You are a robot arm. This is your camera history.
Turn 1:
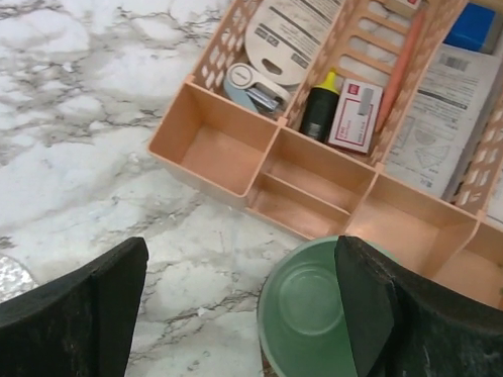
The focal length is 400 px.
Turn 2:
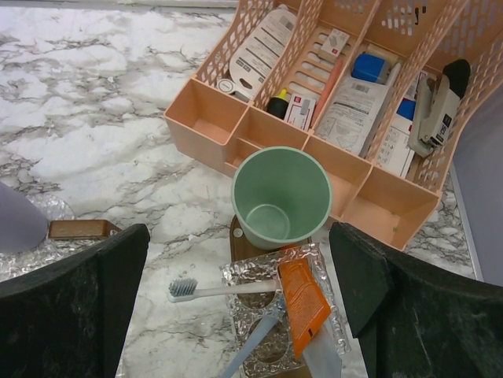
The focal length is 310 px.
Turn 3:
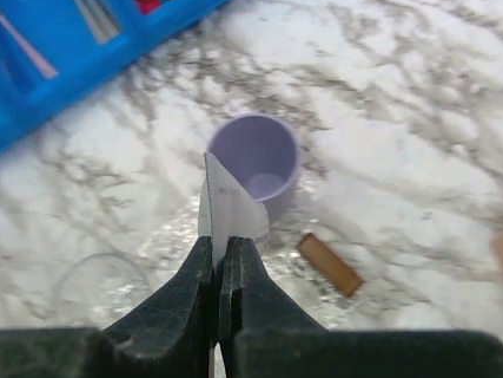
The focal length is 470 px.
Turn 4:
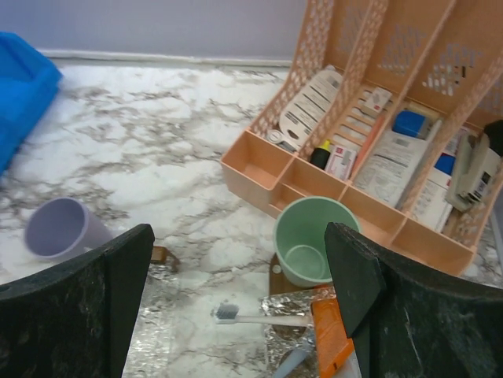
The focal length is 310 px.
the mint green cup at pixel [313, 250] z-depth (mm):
421
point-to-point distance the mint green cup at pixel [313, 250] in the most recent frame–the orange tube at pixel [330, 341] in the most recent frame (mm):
157
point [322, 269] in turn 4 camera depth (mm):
412
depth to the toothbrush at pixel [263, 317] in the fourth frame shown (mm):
303
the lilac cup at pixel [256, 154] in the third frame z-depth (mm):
431
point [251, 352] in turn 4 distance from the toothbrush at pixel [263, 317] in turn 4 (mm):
127
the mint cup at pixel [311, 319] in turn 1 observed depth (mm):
329
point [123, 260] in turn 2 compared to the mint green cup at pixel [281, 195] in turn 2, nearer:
point [123, 260] in turn 2
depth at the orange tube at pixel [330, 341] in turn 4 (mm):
273
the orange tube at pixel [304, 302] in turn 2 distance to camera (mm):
251
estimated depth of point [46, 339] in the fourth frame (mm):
70
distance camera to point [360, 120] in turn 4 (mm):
545
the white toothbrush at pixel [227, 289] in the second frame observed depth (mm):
268
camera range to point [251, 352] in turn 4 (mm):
397
